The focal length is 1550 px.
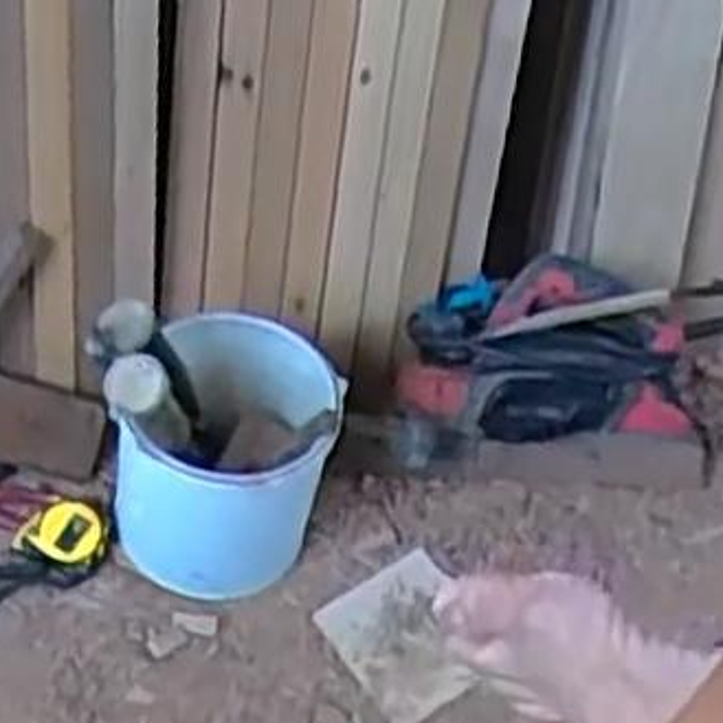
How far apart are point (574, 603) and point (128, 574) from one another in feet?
2.393

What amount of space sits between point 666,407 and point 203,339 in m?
0.433

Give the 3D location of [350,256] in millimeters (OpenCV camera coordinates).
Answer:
(-11, -99, 1465)

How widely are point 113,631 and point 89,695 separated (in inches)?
2.51

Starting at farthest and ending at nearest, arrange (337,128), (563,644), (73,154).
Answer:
(337,128) > (73,154) > (563,644)

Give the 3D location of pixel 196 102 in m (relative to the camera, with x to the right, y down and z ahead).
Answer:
(-0.140, -0.220, 1.318)

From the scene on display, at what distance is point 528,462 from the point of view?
1.408 metres

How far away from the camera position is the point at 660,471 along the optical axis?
4.777 ft

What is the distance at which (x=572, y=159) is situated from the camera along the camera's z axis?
146.4 centimetres

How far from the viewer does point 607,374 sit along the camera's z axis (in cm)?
139.4

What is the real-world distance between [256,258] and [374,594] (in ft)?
1.075

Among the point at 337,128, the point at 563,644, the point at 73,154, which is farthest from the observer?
the point at 337,128

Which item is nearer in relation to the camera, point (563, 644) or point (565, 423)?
point (563, 644)

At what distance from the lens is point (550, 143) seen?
143.9 centimetres

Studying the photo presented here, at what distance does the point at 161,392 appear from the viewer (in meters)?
1.095

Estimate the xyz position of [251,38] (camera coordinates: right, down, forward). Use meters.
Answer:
(-0.091, -0.266, 1.289)

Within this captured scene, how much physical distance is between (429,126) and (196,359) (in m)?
0.304

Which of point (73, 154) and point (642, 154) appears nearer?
point (73, 154)

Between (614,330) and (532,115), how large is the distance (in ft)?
0.669

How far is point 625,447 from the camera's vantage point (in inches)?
56.58

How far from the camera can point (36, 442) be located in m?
1.383

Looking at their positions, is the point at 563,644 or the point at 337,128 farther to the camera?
the point at 337,128

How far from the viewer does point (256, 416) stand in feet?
4.419
